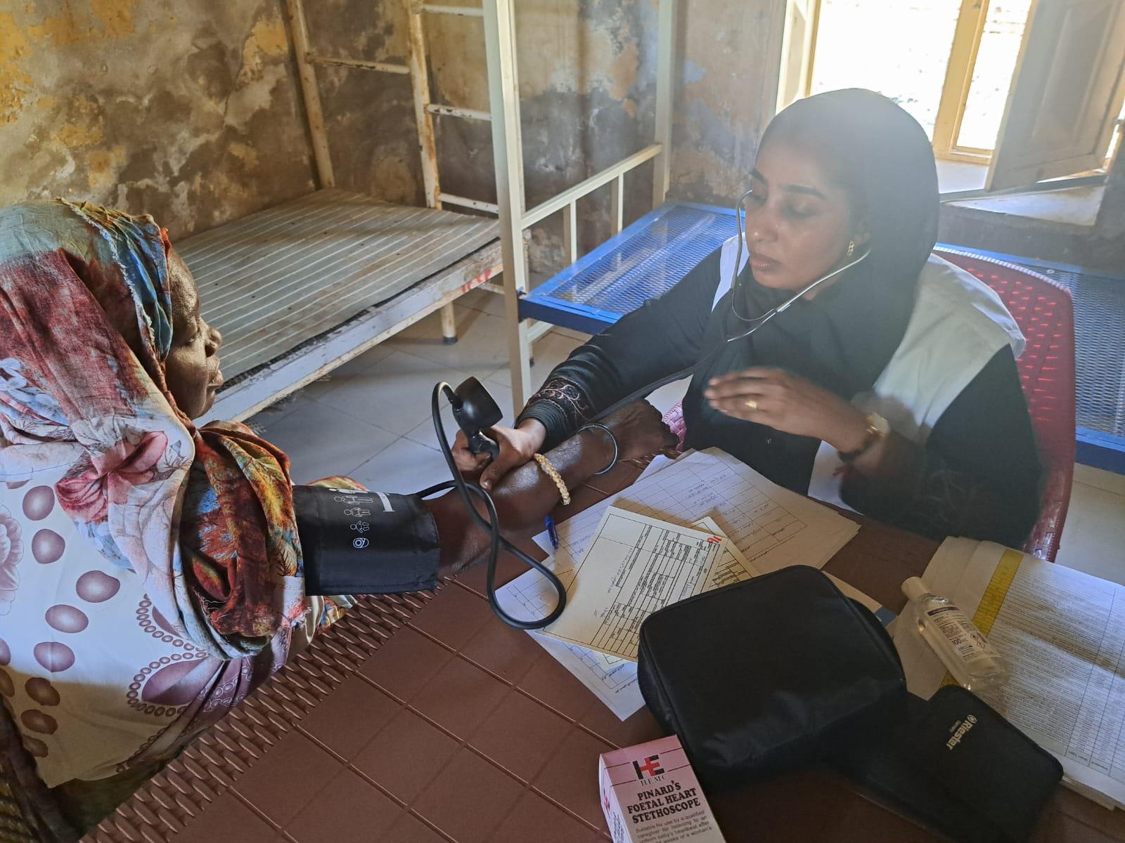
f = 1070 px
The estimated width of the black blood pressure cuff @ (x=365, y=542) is 14.0 centimeters.
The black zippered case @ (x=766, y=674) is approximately 20.2 centimeters in width.
